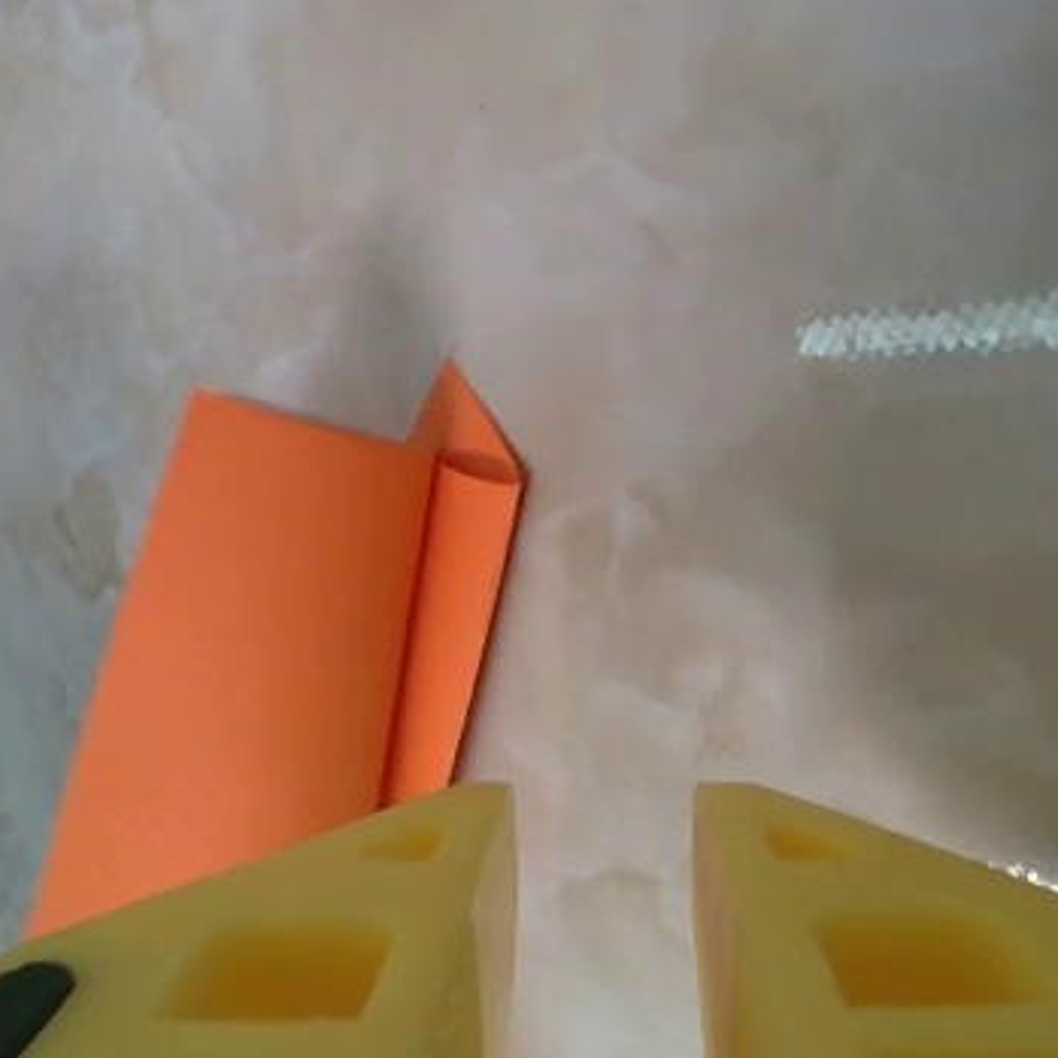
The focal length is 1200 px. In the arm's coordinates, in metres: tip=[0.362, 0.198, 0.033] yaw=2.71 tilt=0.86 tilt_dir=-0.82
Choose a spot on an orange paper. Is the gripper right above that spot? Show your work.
Orange paper: at (286, 680)
Going straight down, the gripper lands at: (791, 747)
Gap right in the image ≈ -0.052 m
Gap up in the image ≈ -0.003 m
Image right, in the arm's axes = (cos(yaw), sin(yaw)) = (cos(2.71), sin(2.71)) = (-0.908, 0.418)
Image up, in the arm's axes = (-sin(yaw), cos(yaw)) = (-0.418, -0.908)
Move = gap right * image right + gap up * image up = -0.052 * (-0.908, 0.418) + (-0.003) * (-0.418, -0.908) = (0.048, -0.019) m
New position = tip + move = (0.362, 0.198) + (0.048, -0.019) = (0.410, 0.179) m
Length of the move = sqrt(0.048^2 + (-0.019)^2) = 0.052 m
Lined up (within 0.02 m)? 0.052 >= 0.02, so no
